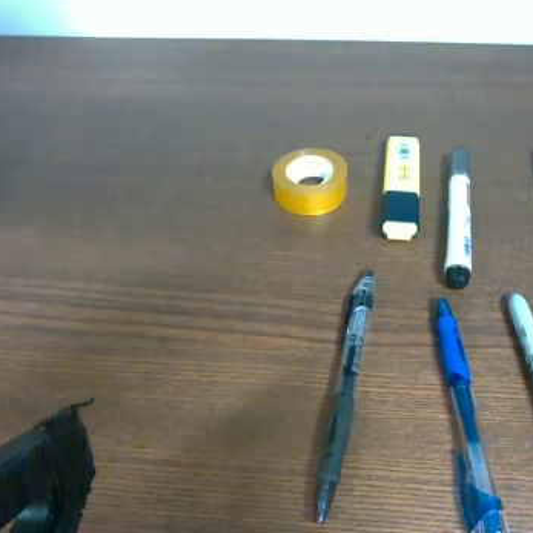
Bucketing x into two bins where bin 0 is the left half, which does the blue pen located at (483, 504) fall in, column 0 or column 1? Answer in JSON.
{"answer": "column 1"}
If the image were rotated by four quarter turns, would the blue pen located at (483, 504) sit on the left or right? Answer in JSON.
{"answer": "right"}
